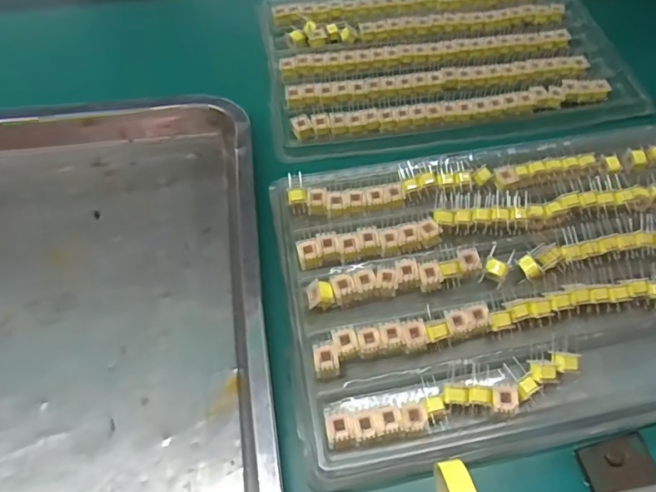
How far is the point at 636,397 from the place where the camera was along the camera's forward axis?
0.947 ft

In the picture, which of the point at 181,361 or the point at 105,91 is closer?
the point at 181,361

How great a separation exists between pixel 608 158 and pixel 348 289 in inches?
8.90

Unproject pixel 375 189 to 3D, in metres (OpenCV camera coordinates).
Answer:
(0.034, -0.040, 0.357)

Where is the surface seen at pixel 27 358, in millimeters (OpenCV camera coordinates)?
(-180, 68, 324)

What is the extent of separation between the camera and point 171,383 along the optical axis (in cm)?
31.3

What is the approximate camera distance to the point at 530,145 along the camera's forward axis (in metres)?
0.38

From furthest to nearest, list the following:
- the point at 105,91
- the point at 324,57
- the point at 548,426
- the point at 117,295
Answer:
the point at 105,91 → the point at 324,57 → the point at 117,295 → the point at 548,426

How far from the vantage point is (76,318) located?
0.34 m

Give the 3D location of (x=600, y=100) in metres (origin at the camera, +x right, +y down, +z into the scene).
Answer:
(0.239, -0.127, 0.422)

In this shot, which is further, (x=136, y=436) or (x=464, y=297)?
(x=464, y=297)

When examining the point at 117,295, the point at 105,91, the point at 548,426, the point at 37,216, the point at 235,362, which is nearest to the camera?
the point at 548,426

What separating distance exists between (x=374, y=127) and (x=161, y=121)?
0.17 metres

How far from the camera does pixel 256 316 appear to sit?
30.4 cm

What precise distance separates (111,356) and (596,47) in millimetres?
487

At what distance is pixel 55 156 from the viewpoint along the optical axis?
1.348ft

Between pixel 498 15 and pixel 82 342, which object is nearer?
pixel 82 342

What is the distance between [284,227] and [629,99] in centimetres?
33.1

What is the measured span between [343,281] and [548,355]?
131mm

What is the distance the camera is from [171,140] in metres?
0.42

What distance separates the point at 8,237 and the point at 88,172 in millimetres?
70

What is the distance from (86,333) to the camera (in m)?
0.33

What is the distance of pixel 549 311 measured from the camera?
11.80 inches
